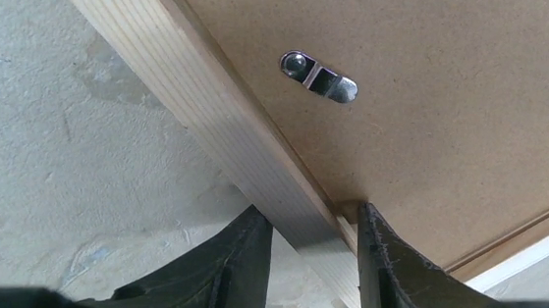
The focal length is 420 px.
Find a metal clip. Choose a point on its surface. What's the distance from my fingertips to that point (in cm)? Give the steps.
Where the fingertips would meet: at (314, 210), depth ≈ 14.8 cm
Metal clip: at (332, 85), depth ≈ 12.2 cm
Forward = object depth - fingertip depth = 12.2 - 14.8 = -2.6 cm
Right of the fingertips ≈ 0.6 cm
Down from the fingertips ≈ -4.0 cm
Straight-line distance = √(forward² + right² + down²) = √((-2.6)² + 0.6² + (-4.0)²) = 4.8 cm
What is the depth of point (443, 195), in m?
0.161
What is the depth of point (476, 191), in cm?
16.5
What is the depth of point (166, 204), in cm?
13.8
